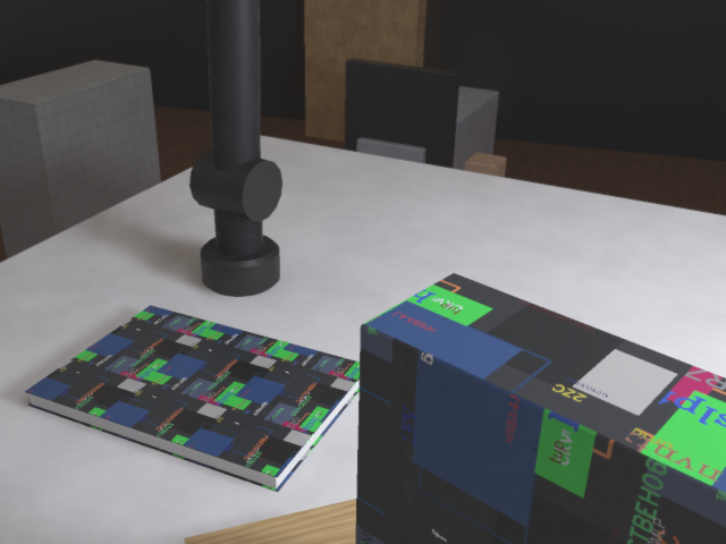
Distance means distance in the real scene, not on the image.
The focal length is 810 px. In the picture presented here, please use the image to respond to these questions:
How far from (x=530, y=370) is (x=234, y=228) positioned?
47.3 cm

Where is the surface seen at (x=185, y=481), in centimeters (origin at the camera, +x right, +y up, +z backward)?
(-11.1, -13.1, -50.7)

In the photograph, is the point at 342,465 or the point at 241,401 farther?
the point at 241,401

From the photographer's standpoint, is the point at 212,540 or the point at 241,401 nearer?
the point at 212,540

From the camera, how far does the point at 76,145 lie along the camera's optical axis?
180.6cm

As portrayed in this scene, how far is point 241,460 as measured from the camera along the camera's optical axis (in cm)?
50.7

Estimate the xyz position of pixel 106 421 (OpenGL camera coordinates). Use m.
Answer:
(-0.172, -0.100, -0.545)

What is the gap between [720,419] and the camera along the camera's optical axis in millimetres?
244

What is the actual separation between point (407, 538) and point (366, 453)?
3.7 cm

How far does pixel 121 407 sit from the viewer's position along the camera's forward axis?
55.3 cm

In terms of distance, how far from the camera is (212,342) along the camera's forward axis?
0.629m

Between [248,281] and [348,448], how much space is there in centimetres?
22.4

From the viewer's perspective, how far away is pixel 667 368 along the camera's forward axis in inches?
10.56

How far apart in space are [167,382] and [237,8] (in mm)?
290

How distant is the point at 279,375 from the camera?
591 millimetres

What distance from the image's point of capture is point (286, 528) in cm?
43.5

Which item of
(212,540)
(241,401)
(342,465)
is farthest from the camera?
(241,401)

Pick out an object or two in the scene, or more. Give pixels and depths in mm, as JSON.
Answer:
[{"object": "book", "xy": [204, 393], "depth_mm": 569}]
